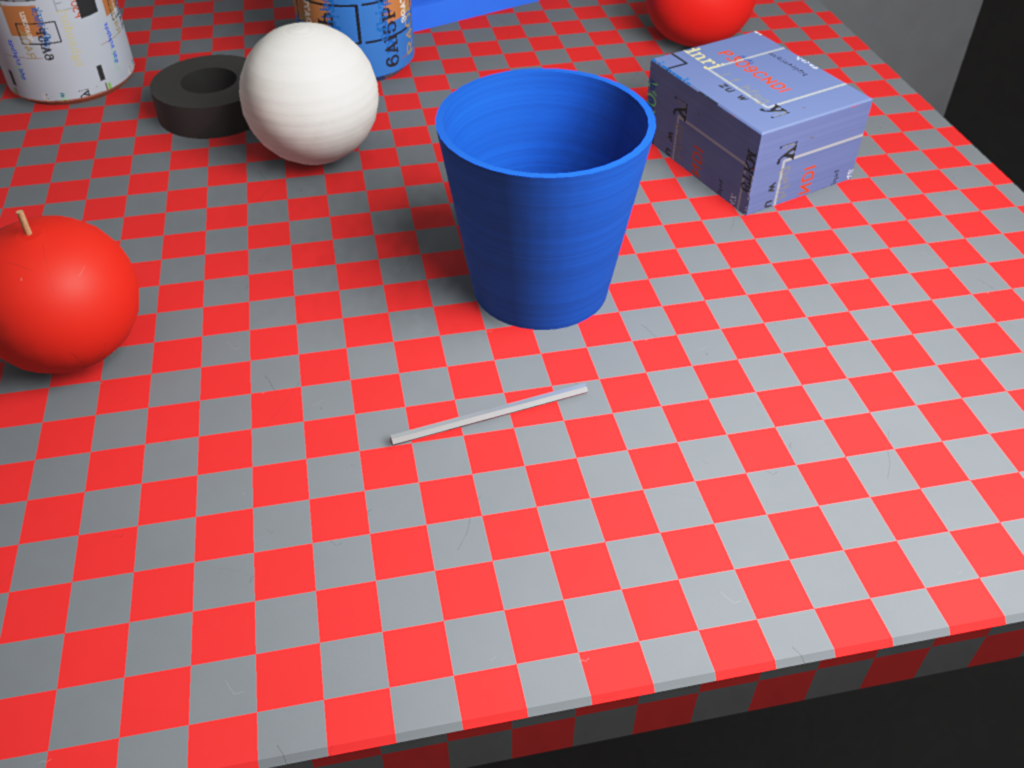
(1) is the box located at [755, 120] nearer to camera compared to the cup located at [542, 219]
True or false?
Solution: False.
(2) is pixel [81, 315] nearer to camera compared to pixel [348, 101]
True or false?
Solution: True.
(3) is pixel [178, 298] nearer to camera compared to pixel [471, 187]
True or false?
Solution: False.
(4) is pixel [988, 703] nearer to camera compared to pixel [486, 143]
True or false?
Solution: False.
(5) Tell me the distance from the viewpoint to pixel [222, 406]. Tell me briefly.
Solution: 15.5 in or so.
